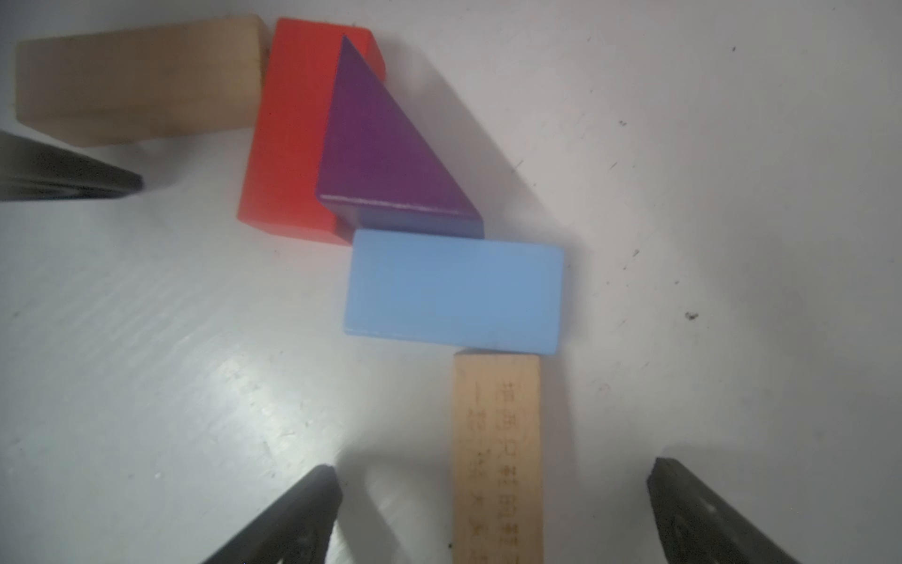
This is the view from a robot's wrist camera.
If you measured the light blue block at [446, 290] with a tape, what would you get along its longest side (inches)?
I'd guess 2.3 inches.

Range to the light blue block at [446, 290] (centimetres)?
That's 8.7 centimetres.

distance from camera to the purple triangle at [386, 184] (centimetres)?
About 7.9 centimetres.

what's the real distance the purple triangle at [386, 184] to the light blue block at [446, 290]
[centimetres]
Around 3.0 centimetres, point to point.

